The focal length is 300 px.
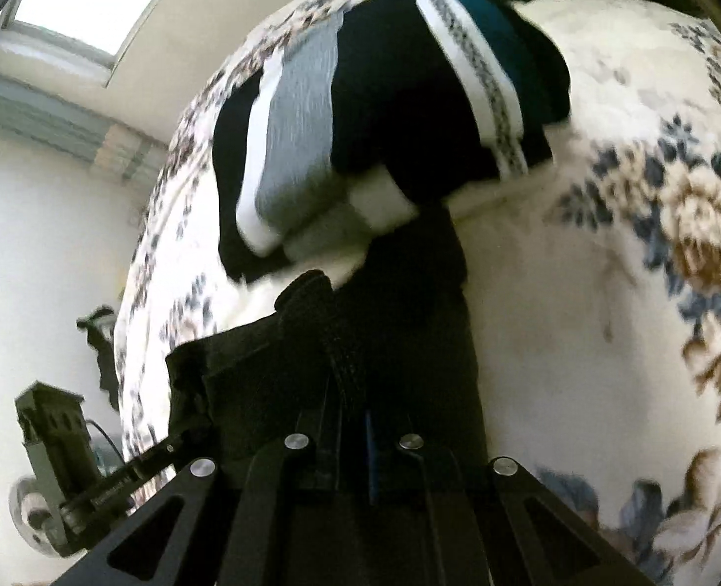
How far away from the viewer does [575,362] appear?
0.12 m

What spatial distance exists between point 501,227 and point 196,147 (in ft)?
1.71

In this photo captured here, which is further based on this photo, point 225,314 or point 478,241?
point 225,314

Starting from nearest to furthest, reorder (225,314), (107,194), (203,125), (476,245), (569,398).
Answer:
(569,398)
(476,245)
(225,314)
(203,125)
(107,194)

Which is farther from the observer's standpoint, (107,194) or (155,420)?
(107,194)

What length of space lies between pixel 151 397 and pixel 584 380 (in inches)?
19.09

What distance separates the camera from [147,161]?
1.18 m

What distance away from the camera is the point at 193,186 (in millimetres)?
397

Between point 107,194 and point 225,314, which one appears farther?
point 107,194

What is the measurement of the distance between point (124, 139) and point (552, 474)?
1850 millimetres

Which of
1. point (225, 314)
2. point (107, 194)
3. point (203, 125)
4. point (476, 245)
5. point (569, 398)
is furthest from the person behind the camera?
point (107, 194)

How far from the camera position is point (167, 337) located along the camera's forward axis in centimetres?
33.4

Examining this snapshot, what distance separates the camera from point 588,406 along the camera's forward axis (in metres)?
0.11

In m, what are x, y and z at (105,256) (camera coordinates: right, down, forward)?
(-1.410, -0.219, 1.214)

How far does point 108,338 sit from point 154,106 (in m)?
1.11

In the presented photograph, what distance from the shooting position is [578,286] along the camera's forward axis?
0.420 feet

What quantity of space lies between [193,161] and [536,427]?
0.57m

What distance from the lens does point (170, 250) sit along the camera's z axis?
1.284 ft

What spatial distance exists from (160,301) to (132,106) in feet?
4.42

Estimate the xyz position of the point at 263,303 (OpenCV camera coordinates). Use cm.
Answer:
(-8.0, 0.9, 23.9)

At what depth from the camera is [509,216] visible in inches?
6.05

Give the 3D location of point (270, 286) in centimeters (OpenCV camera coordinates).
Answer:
(-7.3, -0.6, 23.8)

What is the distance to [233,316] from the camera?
0.26 m
